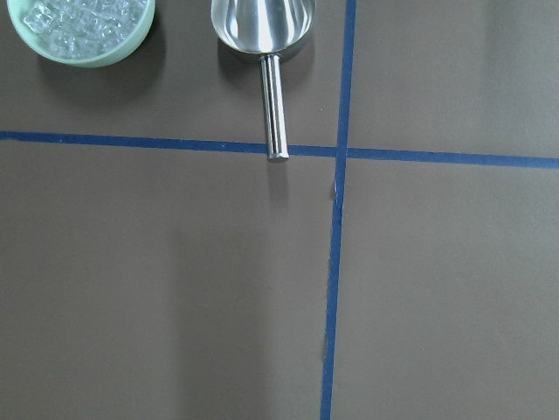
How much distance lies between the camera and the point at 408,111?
1.299 feet

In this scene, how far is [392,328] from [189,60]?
33.4cm

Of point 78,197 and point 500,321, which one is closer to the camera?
point 500,321

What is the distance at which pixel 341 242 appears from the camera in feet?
1.301

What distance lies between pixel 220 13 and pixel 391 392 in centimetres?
39.3

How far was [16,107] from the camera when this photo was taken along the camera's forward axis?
1.378 ft

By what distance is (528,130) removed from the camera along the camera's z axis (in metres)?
0.389

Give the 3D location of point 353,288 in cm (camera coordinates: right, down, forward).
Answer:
(7.1, 7.8, 39.5)

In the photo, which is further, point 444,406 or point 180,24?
point 180,24

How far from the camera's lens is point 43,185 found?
16.37 inches

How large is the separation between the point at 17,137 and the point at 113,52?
154 millimetres

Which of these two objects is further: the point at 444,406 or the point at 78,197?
the point at 78,197

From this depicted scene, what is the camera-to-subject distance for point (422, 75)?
39.6 cm

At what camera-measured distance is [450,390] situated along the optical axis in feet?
1.268

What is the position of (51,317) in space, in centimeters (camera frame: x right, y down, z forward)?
(-23.3, 11.1, 41.1)

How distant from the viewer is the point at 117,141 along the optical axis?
0.412m

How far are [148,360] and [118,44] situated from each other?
30.5 centimetres

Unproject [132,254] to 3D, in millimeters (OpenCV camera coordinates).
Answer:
(-150, 46, 408)

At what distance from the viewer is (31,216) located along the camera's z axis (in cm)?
41.6

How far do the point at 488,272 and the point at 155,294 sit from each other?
1.071 ft

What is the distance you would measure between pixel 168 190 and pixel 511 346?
36.6cm
